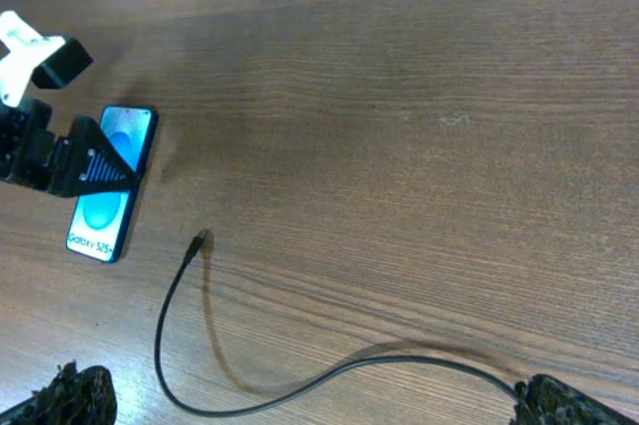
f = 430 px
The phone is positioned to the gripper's left.
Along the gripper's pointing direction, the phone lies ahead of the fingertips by 31.5 cm.
